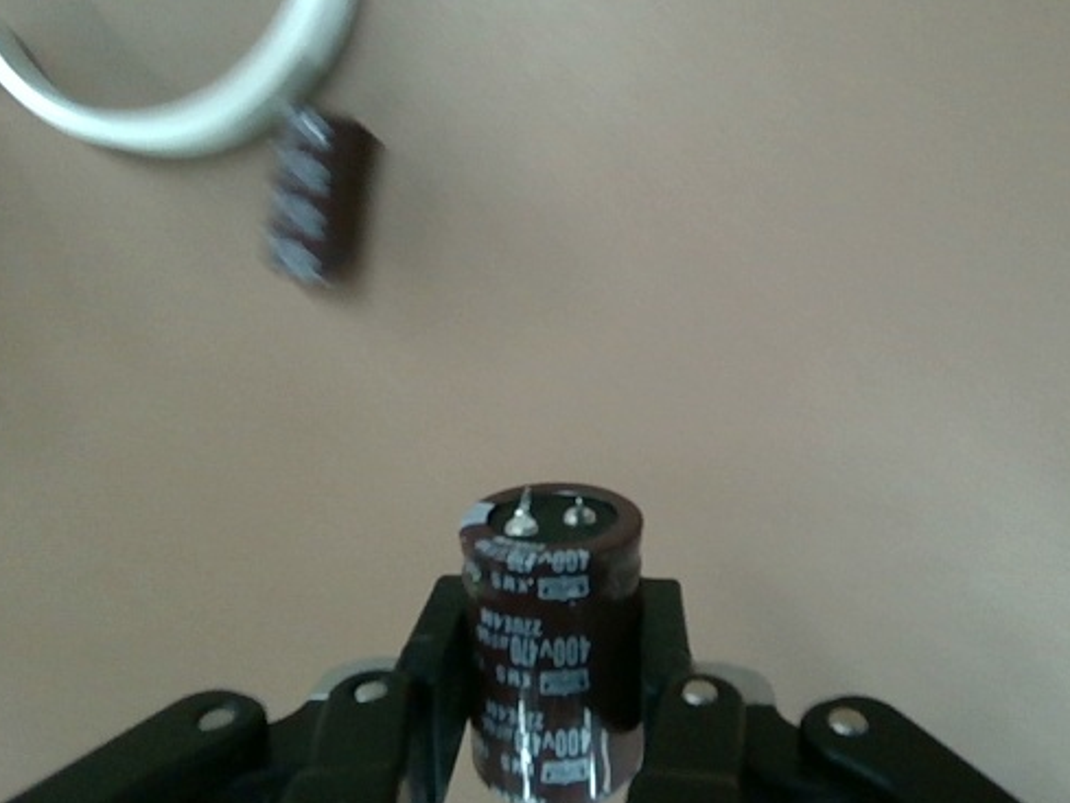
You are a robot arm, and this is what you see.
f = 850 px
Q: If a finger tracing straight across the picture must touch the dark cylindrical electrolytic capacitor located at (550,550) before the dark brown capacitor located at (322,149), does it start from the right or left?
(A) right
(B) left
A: (A)
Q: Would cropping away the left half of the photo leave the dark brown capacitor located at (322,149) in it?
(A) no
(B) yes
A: (A)
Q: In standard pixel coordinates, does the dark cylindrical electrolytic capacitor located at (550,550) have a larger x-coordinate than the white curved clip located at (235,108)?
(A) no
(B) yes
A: (B)
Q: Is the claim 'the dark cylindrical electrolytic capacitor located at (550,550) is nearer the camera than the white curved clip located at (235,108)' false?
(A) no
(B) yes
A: (A)
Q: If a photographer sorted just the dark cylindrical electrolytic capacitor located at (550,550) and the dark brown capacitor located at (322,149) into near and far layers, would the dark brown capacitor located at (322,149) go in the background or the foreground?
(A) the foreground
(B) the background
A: (B)
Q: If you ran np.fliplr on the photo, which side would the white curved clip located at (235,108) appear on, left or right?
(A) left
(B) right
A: (B)
